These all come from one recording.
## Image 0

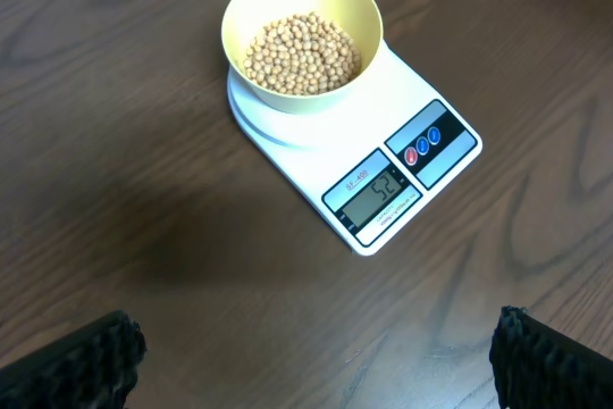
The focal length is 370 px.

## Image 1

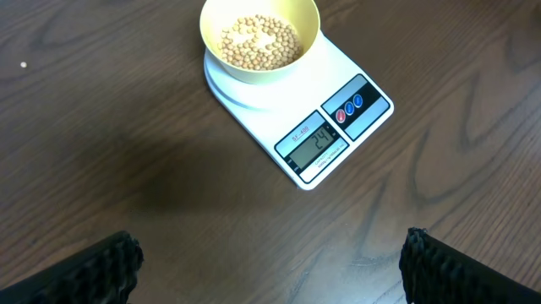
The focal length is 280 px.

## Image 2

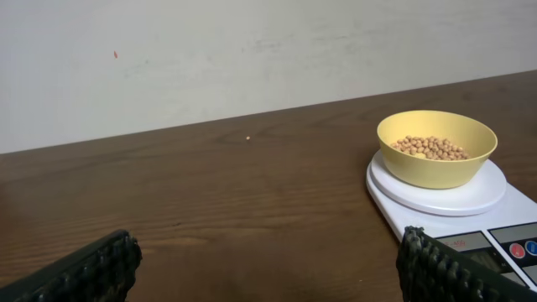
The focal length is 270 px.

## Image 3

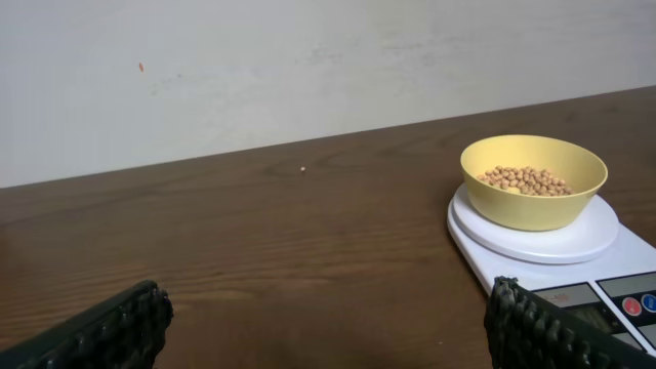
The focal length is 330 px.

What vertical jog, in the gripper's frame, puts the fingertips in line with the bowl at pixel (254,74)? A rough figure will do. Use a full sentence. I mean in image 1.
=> In the wrist camera image, the vertical offset of the bowl at pixel (254,74) from the gripper's pointing line is 1 in up.
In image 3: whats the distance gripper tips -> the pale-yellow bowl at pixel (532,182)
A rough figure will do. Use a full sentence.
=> The pale-yellow bowl at pixel (532,182) is located 12 in from the end effector's fingertips.
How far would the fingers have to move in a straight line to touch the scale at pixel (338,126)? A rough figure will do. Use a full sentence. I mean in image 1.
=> The scale at pixel (338,126) lies roughly 9 in from the fingertips.
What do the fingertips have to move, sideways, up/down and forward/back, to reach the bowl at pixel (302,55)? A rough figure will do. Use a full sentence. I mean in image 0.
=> The move that takes the tool tip to the bowl at pixel (302,55), in its own frame, is 1 in left, 2 in up and 10 in forward.
